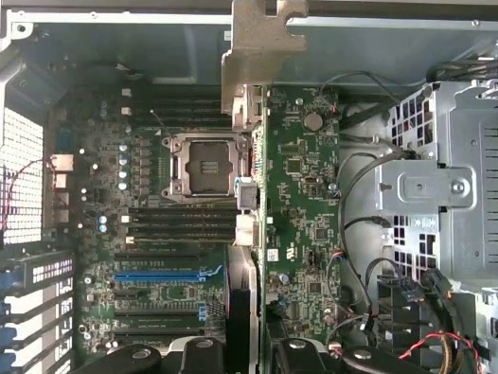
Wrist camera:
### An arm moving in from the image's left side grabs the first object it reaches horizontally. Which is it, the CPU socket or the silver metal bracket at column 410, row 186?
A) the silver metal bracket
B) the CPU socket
B

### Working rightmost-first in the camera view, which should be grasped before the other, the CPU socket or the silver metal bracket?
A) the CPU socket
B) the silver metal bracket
B

